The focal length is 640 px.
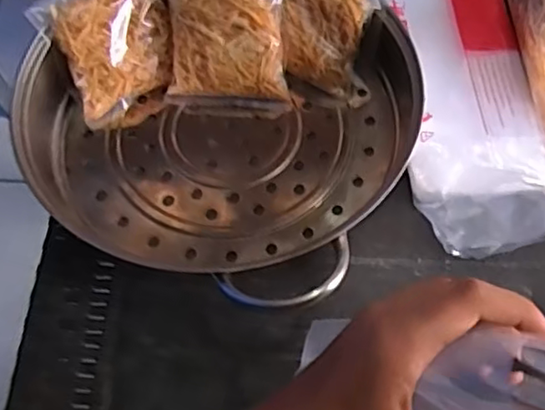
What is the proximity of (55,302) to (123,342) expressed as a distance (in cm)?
5.6

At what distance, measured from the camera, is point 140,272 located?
1.426 ft

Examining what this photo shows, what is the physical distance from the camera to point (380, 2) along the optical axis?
46.0 centimetres

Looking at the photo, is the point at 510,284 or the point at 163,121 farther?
the point at 163,121

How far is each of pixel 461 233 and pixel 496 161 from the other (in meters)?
0.054

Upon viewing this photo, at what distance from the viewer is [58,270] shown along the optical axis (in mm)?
449

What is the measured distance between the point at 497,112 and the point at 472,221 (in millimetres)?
88

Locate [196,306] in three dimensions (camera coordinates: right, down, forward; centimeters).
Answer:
(-4.8, 6.5, 42.3)

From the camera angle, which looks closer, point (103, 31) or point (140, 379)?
point (140, 379)

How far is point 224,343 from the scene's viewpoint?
409 mm

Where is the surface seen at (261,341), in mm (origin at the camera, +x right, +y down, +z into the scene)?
(-6, 85, 404)

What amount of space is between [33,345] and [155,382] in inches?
3.33

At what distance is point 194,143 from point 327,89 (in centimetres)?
10.7

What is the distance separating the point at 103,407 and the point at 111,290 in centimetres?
7.4

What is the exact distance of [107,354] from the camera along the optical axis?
1.366 ft

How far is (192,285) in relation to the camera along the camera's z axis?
1.409 feet

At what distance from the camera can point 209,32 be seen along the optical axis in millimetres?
467

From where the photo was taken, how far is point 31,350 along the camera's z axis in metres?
0.428

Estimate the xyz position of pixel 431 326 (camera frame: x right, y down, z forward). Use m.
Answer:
(0.067, 0.051, 0.262)

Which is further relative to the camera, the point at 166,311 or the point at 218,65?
the point at 218,65

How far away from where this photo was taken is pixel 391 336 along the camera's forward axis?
0.264 meters
